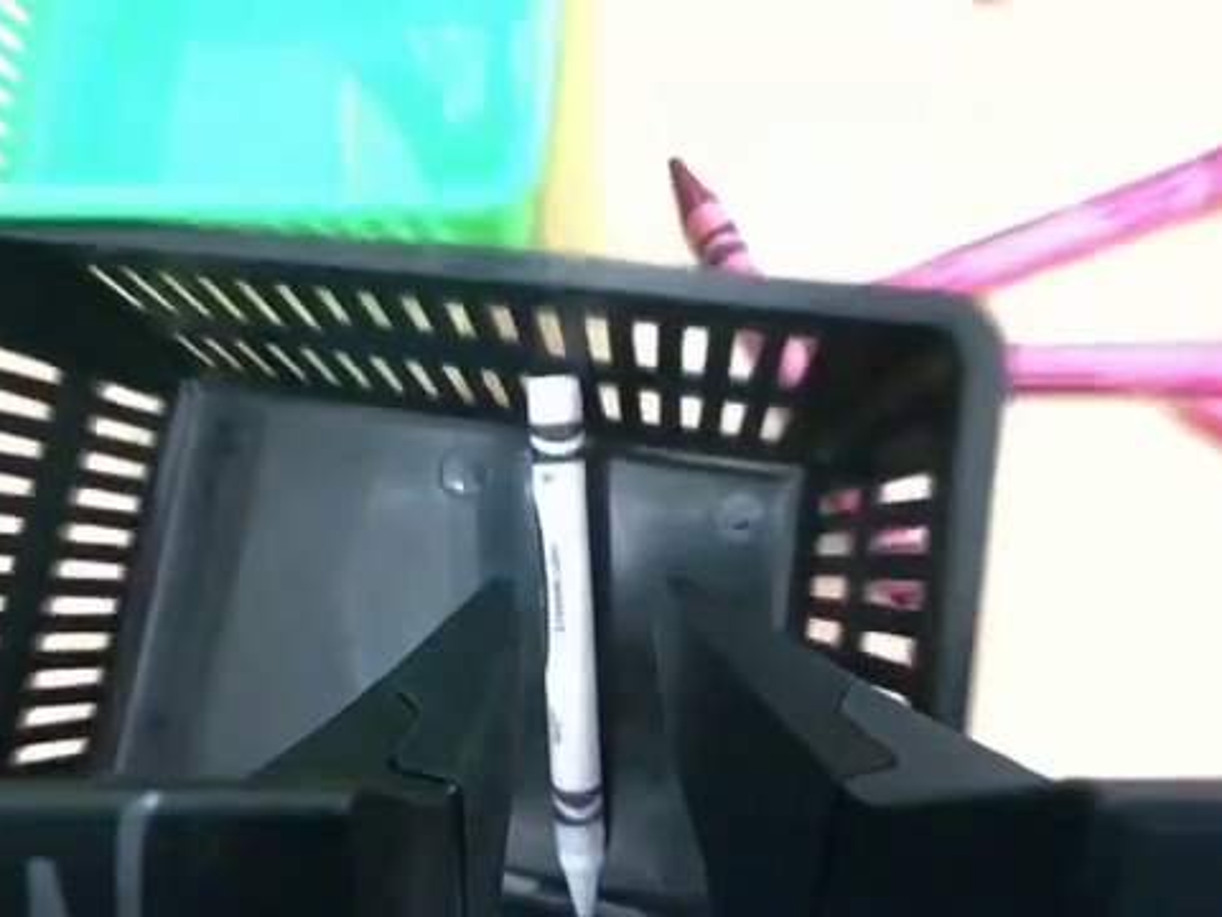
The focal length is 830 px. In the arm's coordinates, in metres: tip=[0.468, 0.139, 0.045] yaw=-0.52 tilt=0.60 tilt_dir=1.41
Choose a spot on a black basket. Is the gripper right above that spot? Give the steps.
Black basket: pixel (400, 513)
Where the gripper would land: (635, 608)
Error right in the picture ≈ -0.045 m
Error up in the picture ≈ 0.019 m
Picture right, in the arm's axes = (cos(yaw), sin(yaw)) = (cos(-0.52), sin(-0.52)) = (0.868, -0.497)
Picture up, in the arm's axes = (-sin(yaw), cos(yaw)) = (0.497, 0.868)
Move = error right × picture right + error up × picture up = -0.045 × (0.868, -0.497) + 0.019 × (0.497, 0.868) = (-0.030, 0.039) m
Goal = tip + move = (0.468, 0.139) + (-0.030, 0.039) = (0.438, 0.178) m
Distance to move = √((-0.030)² + 0.039²) = 0.049 m
Lined up (within 0.02 m)? 0.049 ≥ 0.02, so no
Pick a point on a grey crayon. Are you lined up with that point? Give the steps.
Grey crayon: pixel (563, 640)
Where the gripper would land: (635, 608)
Error right in the picture ≈ -0.010 m
Error up in the picture ≈ -0.005 m
Picture right, in the arm's axes = (cos(yaw), sin(yaw)) = (cos(-0.52), sin(-0.52)) = (0.868, -0.497)
Picture up, in the arm's axes = (-sin(yaw), cos(yaw)) = (0.497, 0.868)
Move = error right × picture right + error up × picture up = -0.010 × (0.868, -0.497) + (-0.005) × (0.497, 0.868) = (-0.011, 0.001) m
Goal = tip + move = (0.468, 0.139) + (-0.011, 0.001) = (0.457, 0.140) m
Distance to move = √((-0.011)² + 0.001²) = 0.011 m
Lined up (within 0.02 m)? 0.011 < 0.02, so yes
